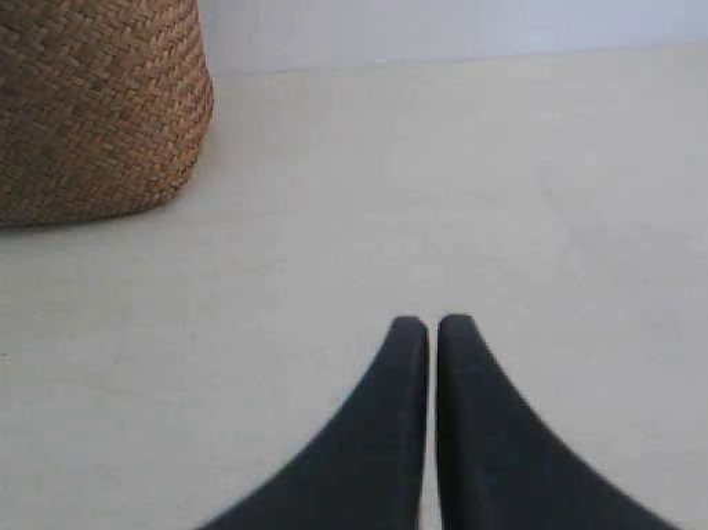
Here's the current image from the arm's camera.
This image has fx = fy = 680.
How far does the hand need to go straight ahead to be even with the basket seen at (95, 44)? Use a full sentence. The along-axis distance from the fingertips to the basket seen at (95, 44) works out to 0.313 meters.
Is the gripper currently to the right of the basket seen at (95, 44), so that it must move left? Yes
